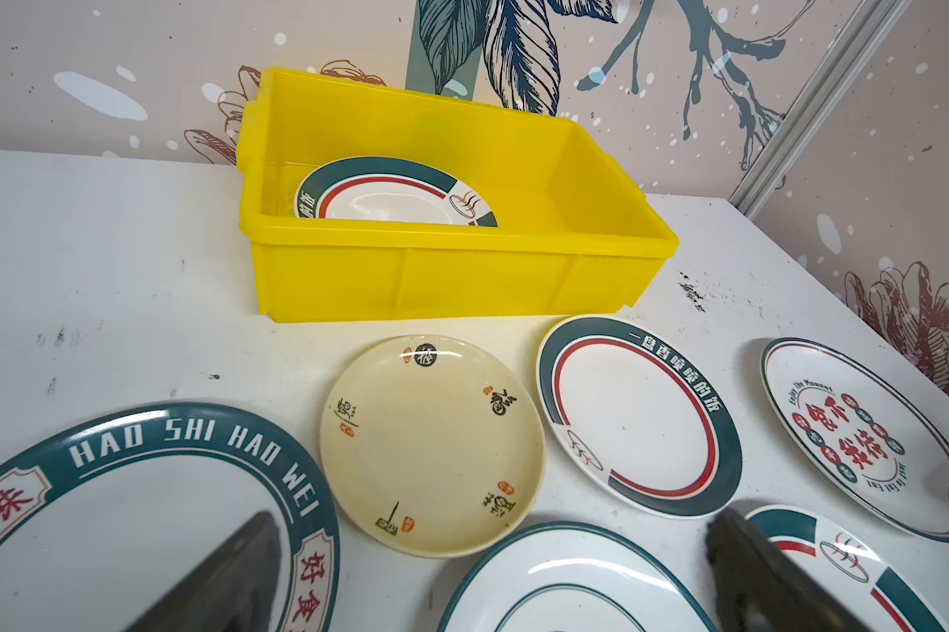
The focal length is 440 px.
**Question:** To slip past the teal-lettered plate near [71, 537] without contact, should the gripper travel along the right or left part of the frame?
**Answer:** right

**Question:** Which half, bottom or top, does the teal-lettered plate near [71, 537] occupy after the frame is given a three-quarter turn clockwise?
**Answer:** bottom

